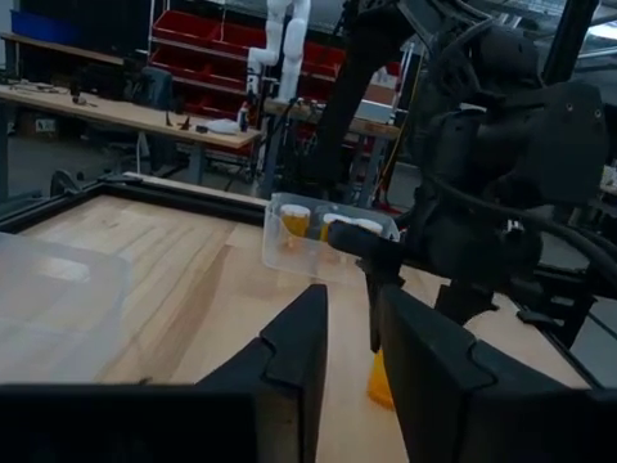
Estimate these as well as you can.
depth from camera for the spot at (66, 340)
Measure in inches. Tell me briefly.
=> Looks like 14.9 inches.
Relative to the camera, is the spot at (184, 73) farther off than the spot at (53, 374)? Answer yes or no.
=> yes
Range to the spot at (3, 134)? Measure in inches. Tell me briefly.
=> Roughly 88.7 inches from the viewpoint.
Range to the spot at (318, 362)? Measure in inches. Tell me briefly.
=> The depth is 3.2 inches.
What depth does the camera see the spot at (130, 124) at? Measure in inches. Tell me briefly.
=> 75.4 inches.
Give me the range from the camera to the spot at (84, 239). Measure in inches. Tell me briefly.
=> Its depth is about 22.2 inches.
